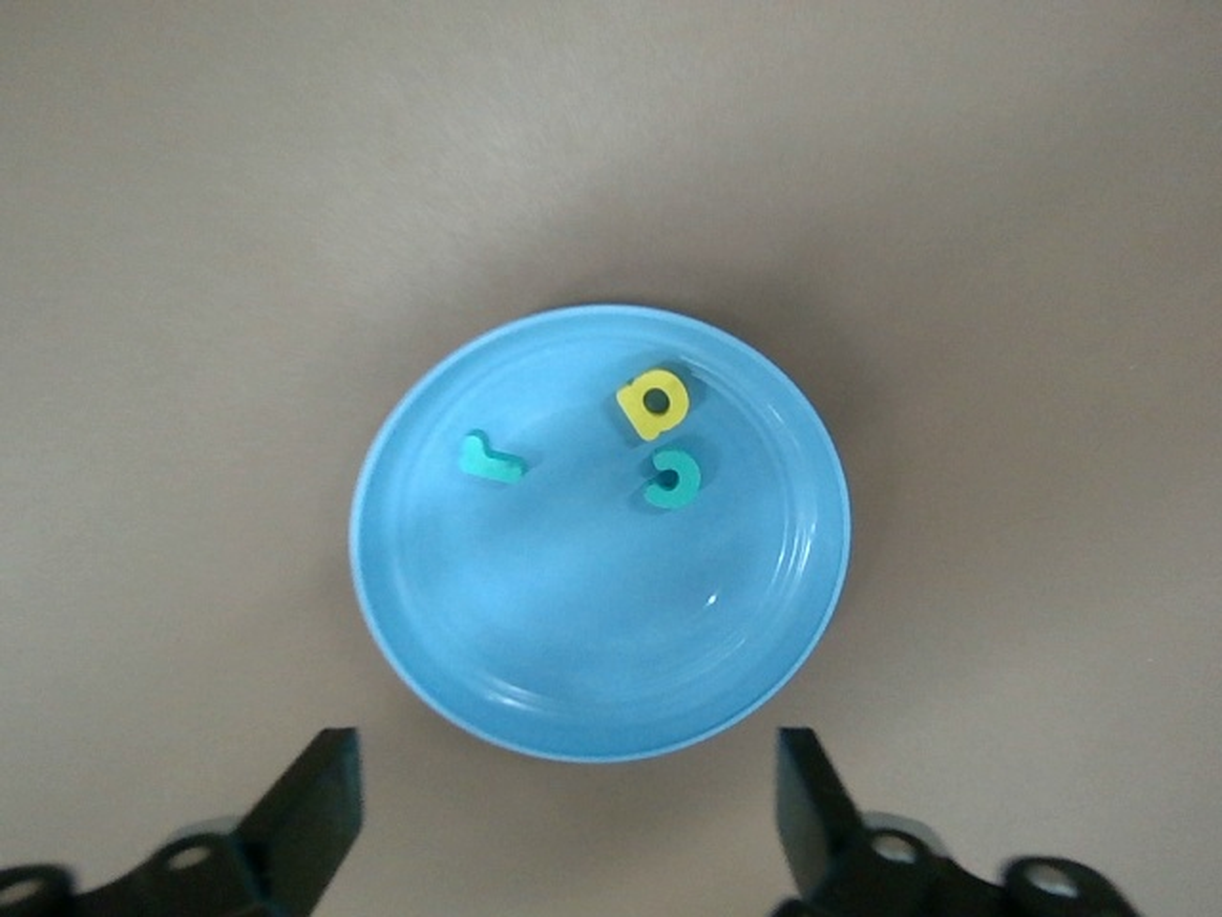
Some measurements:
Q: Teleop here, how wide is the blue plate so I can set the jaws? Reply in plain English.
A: The width of the blue plate is 19.6 cm.
